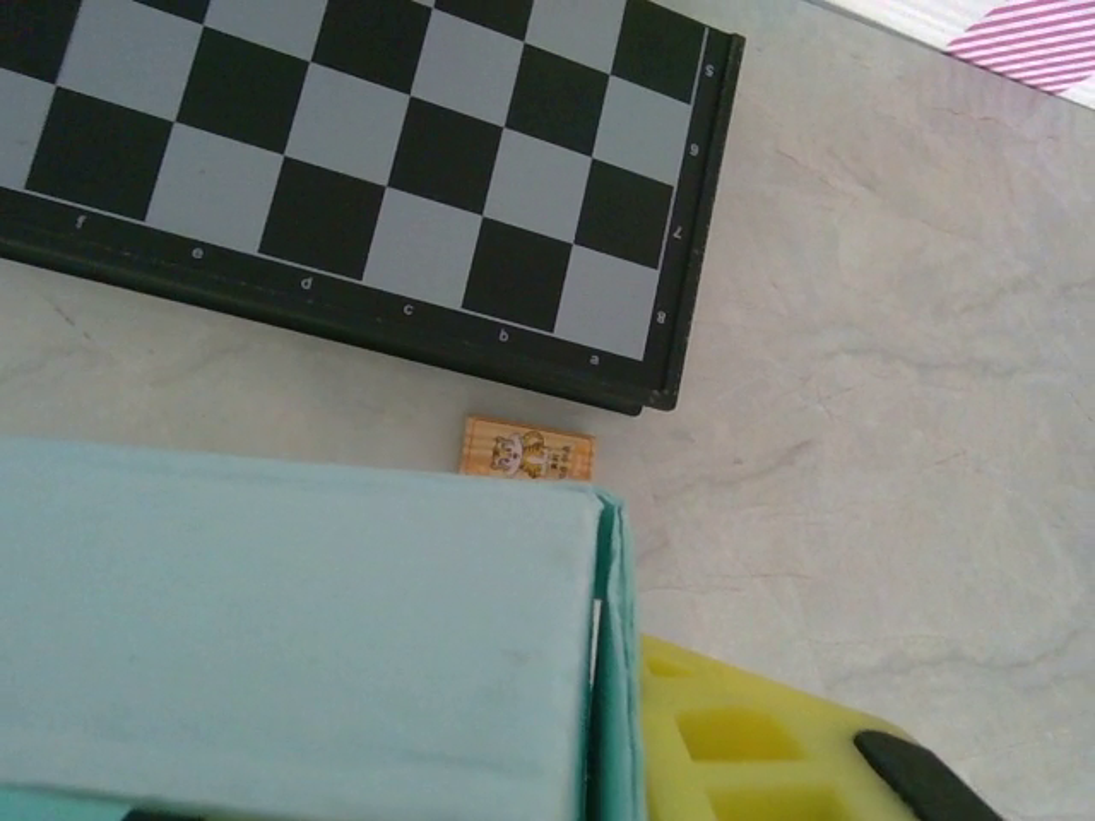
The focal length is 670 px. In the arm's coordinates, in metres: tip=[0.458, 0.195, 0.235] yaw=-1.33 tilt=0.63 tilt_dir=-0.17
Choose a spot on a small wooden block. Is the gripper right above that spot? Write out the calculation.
Small wooden block: at (500, 448)
Going straight down, the gripper lands at: (412, 546)
Error right in the picture: about 0.036 m
Error up in the picture: about 0.044 m
Picture right, in the arm's axes = (cos(yaw), sin(yaw)) = (cos(-1.33), sin(-1.33)) = (0.238, -0.971)
Picture up, in the arm's axes = (-sin(yaw), cos(yaw)) = (0.971, 0.238)
Move = error right * picture right + error up * picture up = 0.036 * (0.238, -0.971) + 0.044 * (0.971, 0.238) = (0.051, -0.024) m
Goal = tip + move = (0.458, 0.195) + (0.051, -0.024) = (0.509, 0.171) m
Length of the move = sqrt(0.051^2 + (-0.024)^2) = 0.056 m
Lined up (within 0.02 m)? 0.056 >= 0.02, so no
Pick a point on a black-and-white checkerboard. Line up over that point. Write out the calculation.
Black-and-white checkerboard: at (462, 183)
Going straight down, the gripper lands at: (412, 546)
Error right in the picture: about 0.015 m
Error up in the picture: about 0.150 m
Picture right, in the arm's axes = (cos(yaw), sin(yaw)) = (cos(-1.33), sin(-1.33)) = (0.238, -0.971)
Picture up, in the arm's axes = (-sin(yaw), cos(yaw)) = (0.971, 0.238)
Move = error right * picture right + error up * picture up = 0.015 * (0.238, -0.971) + 0.150 * (0.971, 0.238) = (0.149, 0.021) m
Goal = tip + move = (0.458, 0.195) + (0.149, 0.021) = (0.607, 0.216) m
Length of the move = sqrt(0.149^2 + 0.021^2) = 0.150 m
Lined up already (within 0.02 m)? 0.150 >= 0.02, so no
